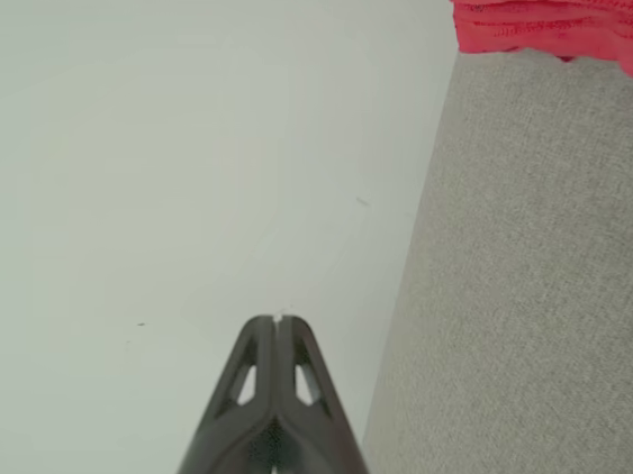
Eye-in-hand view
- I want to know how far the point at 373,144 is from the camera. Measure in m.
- 0.480 meters.
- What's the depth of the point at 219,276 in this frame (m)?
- 0.475 meters.
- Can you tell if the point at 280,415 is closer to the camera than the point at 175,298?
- Yes.
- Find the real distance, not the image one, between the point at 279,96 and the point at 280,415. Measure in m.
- 0.391 meters.
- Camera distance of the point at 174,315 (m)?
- 0.482 meters.
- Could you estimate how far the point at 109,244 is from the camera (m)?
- 0.462 meters.
